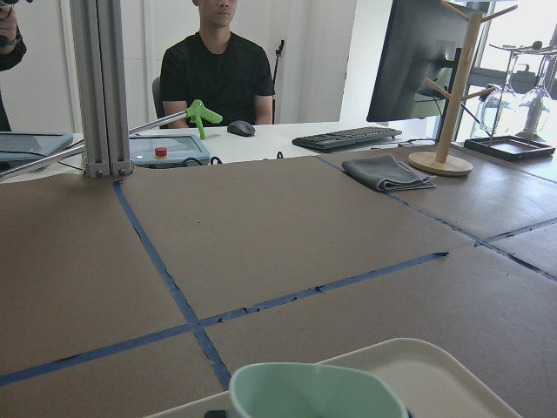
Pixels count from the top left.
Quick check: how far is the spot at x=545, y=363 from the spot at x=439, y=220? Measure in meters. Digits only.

0.282

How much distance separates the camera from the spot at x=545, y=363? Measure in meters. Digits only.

0.335

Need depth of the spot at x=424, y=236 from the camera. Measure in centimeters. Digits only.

53.9

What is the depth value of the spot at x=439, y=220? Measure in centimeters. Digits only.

59.3

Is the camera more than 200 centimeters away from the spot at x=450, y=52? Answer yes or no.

no

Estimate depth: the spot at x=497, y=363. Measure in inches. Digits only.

13.1

